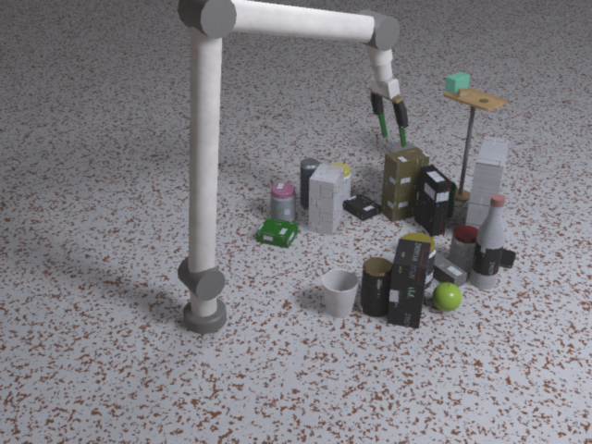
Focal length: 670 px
The spot at pixel <487, 38> or the box @ <432, 201>, which one's closer? The box @ <432, 201>, I think.
Verify: the spot at pixel <150, 23> has smaller depth from the camera than the block @ <457, 81>. Yes or no? No
How far into the scene is the spot at pixel <188, 304>, counting from the camera? A rough figure will do. Depth: 146 cm.
